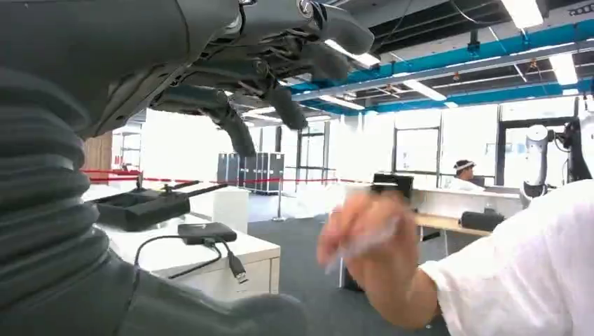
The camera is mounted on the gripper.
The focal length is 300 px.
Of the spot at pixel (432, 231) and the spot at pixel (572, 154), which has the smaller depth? The spot at pixel (572, 154).
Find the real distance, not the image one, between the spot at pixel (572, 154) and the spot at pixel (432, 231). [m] 0.99 metres.
